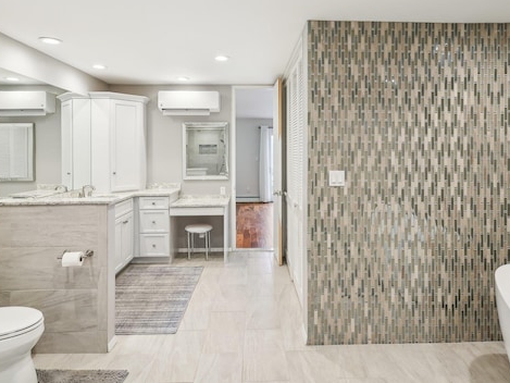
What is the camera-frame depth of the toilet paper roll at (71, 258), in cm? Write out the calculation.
Opposite edges: (60, 259), (84, 258)
Actual size across the view ≈ 16.5 cm
Apparent size = sqrt((84 - 60)^2 + (259 - 258)^2) = 24 px
Focal length ≈ 330 px
Distance from the camera = focal length * actual size / apparent size = 330 * 16.5 / 24 = 226.9 cm
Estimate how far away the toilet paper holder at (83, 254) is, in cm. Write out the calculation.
Opposite edges: (57, 256), (93, 255)
Actual size across the view ≈ 25.7 cm
Apparent size = sqrt((93 - 57)^2 + (256 - 255)^2) = 36 px
Distance from the camera = focal length * actual size / apparent size = 330 * 25.7 / 36 = 235.6 cm
